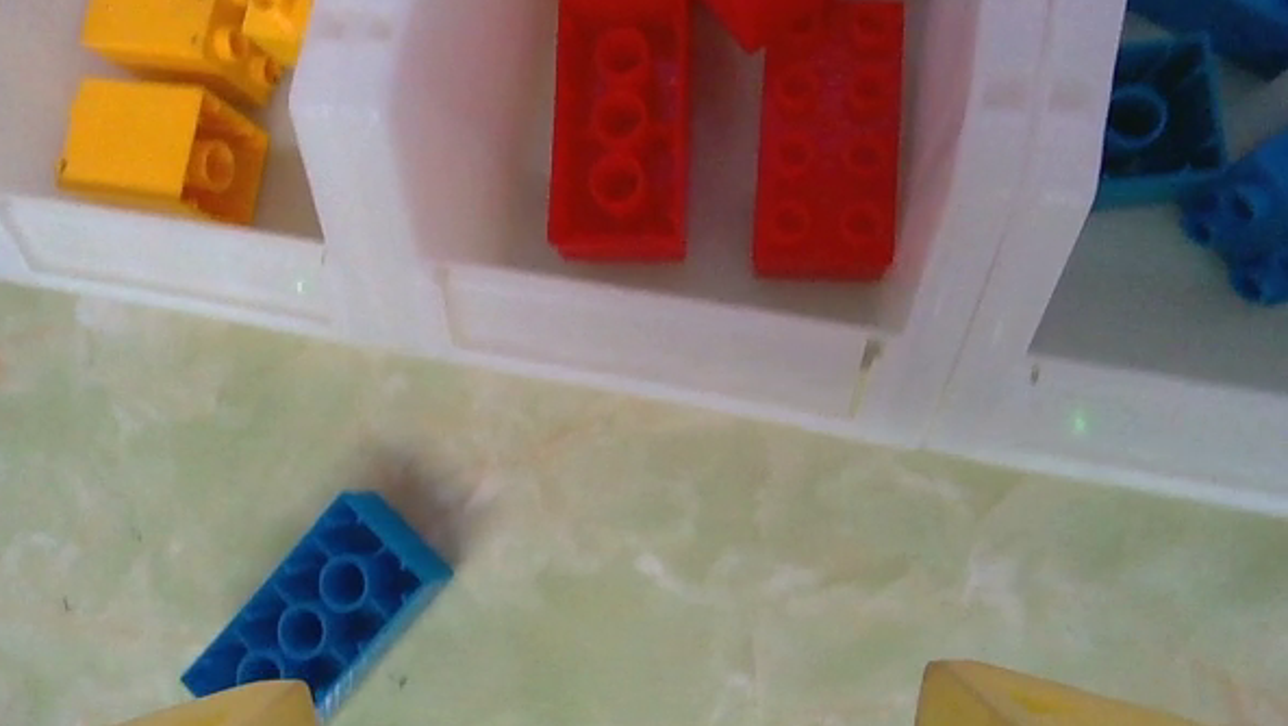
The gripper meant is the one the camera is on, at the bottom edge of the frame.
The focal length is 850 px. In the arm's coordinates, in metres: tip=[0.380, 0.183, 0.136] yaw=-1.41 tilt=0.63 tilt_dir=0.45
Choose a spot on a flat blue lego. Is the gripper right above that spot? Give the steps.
Flat blue lego: pixel (322, 607)
Going straight down, the gripper lands at: (714, 601)
Offset right in the image: about -0.095 m
Offset up in the image: about 0.001 m
Image right, in the arm's axes = (cos(yaw), sin(yaw)) = (cos(-1.41), sin(-1.41)) = (0.160, -0.987)
Image up, in the arm's axes = (-sin(yaw), cos(yaw)) = (0.987, 0.160)
Move = offset right * image right + offset up * image up = -0.095 * (0.160, -0.987) + 0.001 * (0.987, 0.160) = (-0.014, 0.094) m
Goal = tip + move = (0.380, 0.183) + (-0.014, 0.094) = (0.366, 0.277) m
Distance to move = sqrt((-0.014)^2 + 0.094^2) = 0.095 m
Lined up (within 0.02 m)? 0.095 >= 0.02, so no
